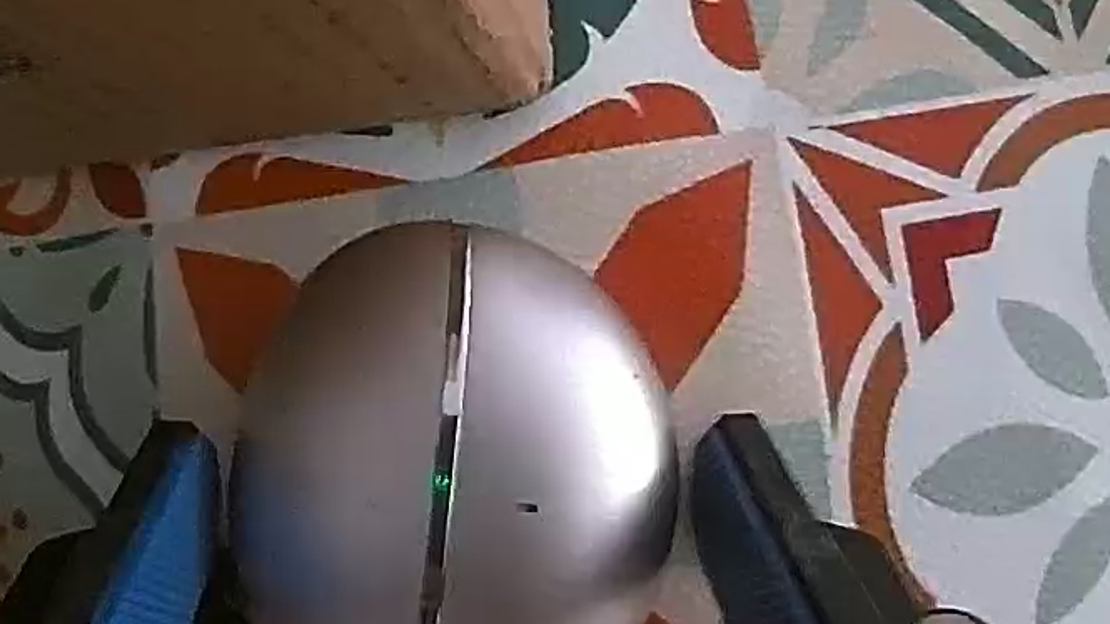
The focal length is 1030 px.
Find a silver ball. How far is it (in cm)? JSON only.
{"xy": [438, 583], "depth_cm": 10.2}
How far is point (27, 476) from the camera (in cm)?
14.9
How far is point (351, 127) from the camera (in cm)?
14.1
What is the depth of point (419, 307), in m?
0.11
